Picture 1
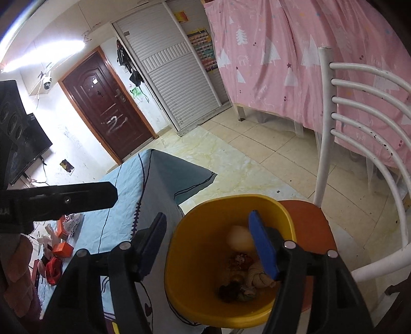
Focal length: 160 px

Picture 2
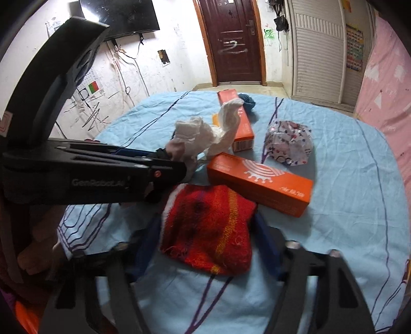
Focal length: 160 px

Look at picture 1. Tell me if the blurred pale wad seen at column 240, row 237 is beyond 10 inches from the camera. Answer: Yes
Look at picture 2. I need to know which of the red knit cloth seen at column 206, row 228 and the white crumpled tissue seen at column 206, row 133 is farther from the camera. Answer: white crumpled tissue
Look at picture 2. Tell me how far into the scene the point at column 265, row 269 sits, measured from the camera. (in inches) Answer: 3.7
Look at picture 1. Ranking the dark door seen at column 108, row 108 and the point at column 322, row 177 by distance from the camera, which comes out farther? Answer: dark door seen at column 108, row 108
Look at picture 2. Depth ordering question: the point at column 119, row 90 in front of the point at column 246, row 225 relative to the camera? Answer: No
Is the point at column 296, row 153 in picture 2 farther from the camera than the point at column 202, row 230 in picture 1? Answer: No
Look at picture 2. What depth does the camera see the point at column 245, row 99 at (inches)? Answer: 8.3
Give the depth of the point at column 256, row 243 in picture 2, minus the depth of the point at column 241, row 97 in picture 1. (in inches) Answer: -53.4
